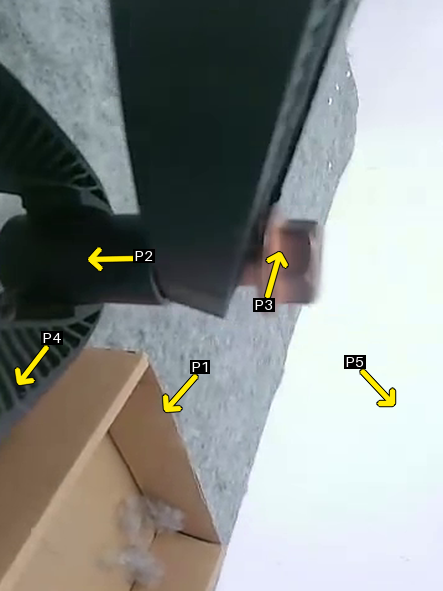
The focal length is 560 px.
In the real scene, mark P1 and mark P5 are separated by 30.2cm, point to point.
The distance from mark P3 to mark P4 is 5.4cm.
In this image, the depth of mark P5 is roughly 50.5cm.
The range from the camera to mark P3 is 11.2cm.
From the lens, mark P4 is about 9.6cm away.
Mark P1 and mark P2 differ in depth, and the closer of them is mark P2.
